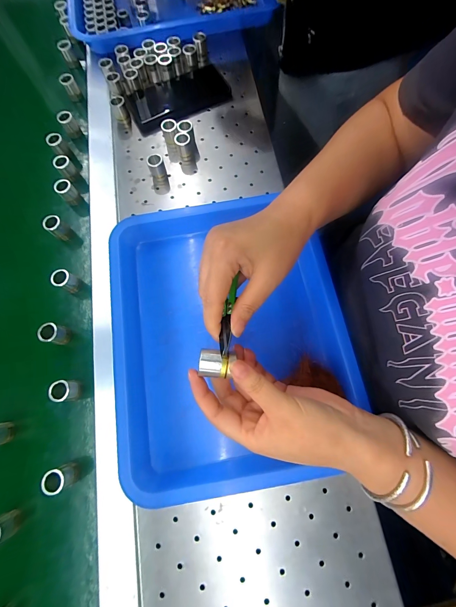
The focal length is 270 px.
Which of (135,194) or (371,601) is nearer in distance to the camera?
(371,601)

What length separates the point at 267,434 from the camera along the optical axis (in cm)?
20.4

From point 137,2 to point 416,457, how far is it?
2.539ft

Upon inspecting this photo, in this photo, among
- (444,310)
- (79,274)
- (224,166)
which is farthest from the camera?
(224,166)

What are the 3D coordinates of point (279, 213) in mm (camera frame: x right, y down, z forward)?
(44, -76, 225)

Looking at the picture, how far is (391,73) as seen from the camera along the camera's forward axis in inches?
18.10

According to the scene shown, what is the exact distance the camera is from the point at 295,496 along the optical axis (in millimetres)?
280

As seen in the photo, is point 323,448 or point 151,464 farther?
point 151,464

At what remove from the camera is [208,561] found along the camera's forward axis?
26.6 centimetres

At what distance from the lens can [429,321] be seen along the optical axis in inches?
7.76

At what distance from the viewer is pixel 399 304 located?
217 millimetres

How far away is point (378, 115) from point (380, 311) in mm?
209

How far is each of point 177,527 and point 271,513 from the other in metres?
0.098

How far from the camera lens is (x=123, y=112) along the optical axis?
418mm

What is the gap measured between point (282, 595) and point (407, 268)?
0.324m

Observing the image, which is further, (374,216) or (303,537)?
(303,537)

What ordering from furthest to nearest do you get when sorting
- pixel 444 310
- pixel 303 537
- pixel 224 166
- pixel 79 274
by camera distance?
pixel 224 166
pixel 79 274
pixel 303 537
pixel 444 310

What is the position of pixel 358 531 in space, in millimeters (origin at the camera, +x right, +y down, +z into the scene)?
(131, 230, 270)

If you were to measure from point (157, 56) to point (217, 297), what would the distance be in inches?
18.57

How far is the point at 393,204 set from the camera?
0.720 feet

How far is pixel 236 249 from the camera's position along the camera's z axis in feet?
0.656

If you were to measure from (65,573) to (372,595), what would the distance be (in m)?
0.300

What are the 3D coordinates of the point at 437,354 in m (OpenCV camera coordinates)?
(0.151, 0.036, 0.193)
